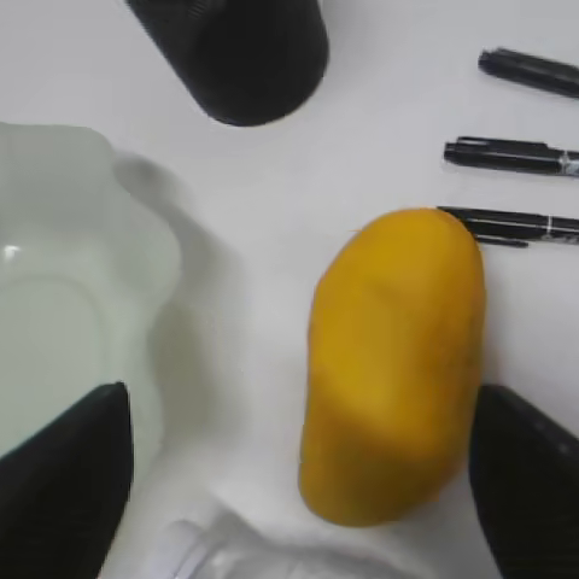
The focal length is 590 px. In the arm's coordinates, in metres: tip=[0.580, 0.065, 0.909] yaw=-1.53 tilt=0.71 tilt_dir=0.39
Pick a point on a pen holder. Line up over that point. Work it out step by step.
Pen holder: at (243, 54)
Where the gripper would land: (362, 445)
Gap right in the picture ≈ -0.049 m
Gap up in the picture ≈ 0.163 m
Picture right, in the arm's axes = (cos(yaw), sin(yaw)) = (cos(-1.53), sin(-1.53)) = (0.041, -0.999)
Picture up, in the arm's axes = (-sin(yaw), cos(yaw)) = (0.999, 0.041)
Move = gap right · picture right + gap up · picture up = -0.049 · (0.041, -0.999) + 0.163 · (0.999, 0.041) = (0.161, 0.056) m
Target = tip + move = (0.580, 0.065) + (0.161, 0.056) = (0.741, 0.121) m
Length of the move = √(0.161² + 0.056²) = 0.170 m
Lined up before the move (within 0.02 m)? 0.170 ≥ 0.02, so no
